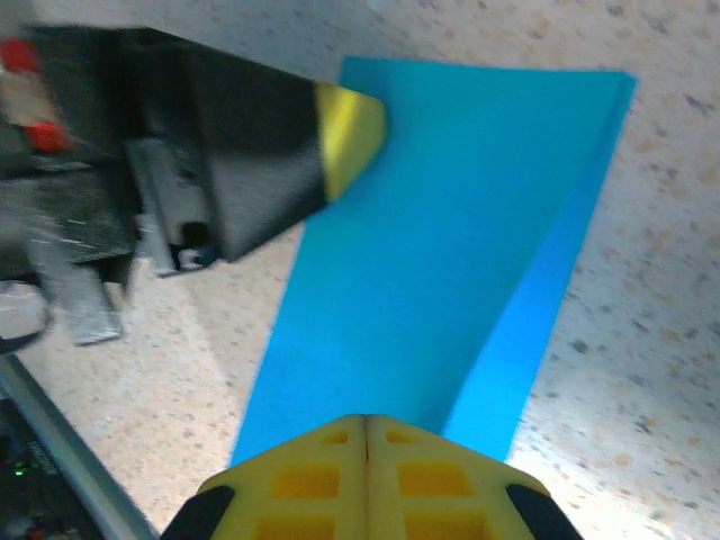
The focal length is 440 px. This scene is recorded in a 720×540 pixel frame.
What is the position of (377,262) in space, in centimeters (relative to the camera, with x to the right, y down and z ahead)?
(0.6, -0.4, 15.6)

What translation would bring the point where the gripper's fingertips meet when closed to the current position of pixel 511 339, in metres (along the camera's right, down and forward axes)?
(0.042, -0.016, 0.036)

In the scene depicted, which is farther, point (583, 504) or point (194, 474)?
point (194, 474)

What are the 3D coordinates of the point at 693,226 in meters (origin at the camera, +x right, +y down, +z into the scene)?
(0.080, -0.012, 0.106)

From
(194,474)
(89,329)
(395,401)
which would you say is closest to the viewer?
(89,329)

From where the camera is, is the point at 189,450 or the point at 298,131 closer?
the point at 298,131

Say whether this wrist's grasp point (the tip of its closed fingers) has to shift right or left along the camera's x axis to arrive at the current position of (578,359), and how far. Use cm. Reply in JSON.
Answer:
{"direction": "right", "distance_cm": 5.8}

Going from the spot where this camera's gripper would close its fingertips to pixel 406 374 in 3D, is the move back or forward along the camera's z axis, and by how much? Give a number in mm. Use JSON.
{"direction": "forward", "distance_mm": 51}

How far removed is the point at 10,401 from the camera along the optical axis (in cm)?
37.8

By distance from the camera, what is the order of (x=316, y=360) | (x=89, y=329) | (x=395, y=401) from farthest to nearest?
(x=316, y=360), (x=395, y=401), (x=89, y=329)

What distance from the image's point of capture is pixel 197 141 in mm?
114

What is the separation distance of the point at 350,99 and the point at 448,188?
41mm

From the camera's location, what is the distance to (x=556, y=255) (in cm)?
12.2

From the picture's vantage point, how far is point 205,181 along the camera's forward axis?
0.393 feet

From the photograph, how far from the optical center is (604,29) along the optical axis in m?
0.116

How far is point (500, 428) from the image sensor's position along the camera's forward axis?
0.131m

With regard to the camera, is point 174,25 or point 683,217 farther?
point 174,25

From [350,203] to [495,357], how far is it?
2.93 inches

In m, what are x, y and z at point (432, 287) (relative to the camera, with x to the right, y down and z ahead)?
(0.023, 0.004, 0.143)

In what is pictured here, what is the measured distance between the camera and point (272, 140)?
0.118 metres

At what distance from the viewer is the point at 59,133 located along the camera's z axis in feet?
0.274

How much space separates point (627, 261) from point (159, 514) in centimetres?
26.4

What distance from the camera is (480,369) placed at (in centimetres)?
13.2

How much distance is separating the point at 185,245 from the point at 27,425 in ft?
1.125

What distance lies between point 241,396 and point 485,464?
0.513ft

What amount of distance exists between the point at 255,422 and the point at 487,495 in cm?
15.2

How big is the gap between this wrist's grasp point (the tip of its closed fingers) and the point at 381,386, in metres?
0.058
